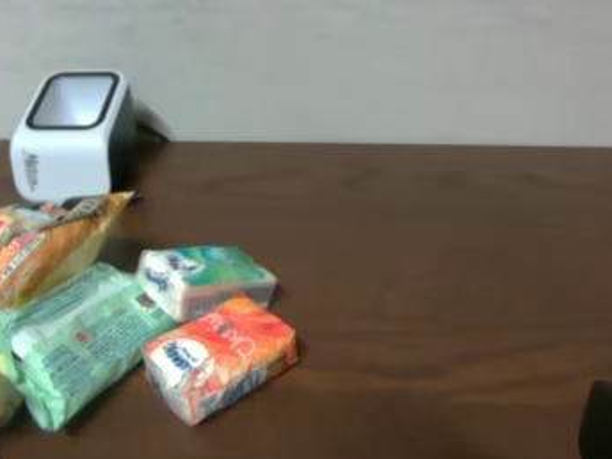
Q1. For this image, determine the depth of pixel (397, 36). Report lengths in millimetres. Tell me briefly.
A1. Depth: 559 mm.

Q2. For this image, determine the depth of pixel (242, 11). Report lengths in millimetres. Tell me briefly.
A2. Depth: 554 mm.

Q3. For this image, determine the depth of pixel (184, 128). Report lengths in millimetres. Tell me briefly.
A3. Depth: 616 mm.

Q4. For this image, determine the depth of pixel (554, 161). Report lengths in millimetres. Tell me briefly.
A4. Depth: 563 mm.

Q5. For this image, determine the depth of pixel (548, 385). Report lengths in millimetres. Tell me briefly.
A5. Depth: 319 mm.

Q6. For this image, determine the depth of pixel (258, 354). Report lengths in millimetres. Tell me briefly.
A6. Depth: 303 mm.

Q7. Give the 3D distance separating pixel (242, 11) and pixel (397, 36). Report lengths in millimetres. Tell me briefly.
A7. Around 151 mm, point to point.

